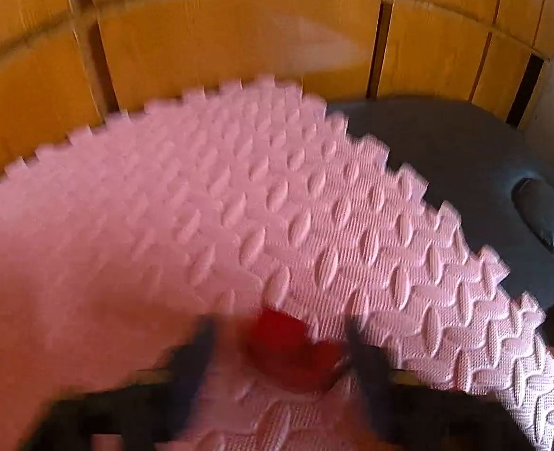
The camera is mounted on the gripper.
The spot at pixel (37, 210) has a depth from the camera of 18.4 cm.
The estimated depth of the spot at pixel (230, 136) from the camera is 24.6 cm.
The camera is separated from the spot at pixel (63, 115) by 24.4 cm.
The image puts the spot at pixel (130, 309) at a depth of 13.9 cm.
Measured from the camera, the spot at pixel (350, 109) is 34.1 cm away.
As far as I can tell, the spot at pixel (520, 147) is 34.7 cm from the camera.
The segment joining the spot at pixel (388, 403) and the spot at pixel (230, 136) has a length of 23.0 cm.
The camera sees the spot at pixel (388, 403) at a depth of 7.0 cm.
